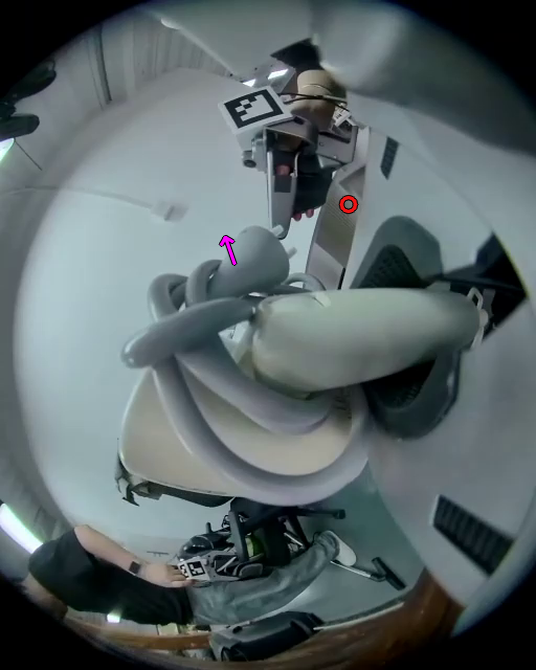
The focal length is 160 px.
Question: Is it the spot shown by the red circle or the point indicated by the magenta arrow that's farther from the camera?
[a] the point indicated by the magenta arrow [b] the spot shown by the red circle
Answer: a

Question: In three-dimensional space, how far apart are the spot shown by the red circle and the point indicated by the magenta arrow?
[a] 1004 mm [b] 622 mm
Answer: b

